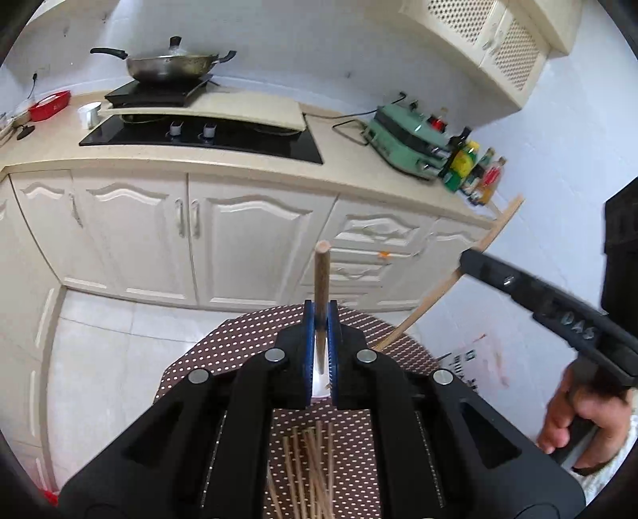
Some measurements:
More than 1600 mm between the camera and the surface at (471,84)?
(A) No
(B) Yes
A
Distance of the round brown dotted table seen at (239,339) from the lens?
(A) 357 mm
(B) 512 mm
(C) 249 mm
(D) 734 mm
A
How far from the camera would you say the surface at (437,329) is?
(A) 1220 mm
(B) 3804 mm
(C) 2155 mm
A
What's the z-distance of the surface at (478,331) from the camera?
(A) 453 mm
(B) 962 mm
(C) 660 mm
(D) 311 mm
B
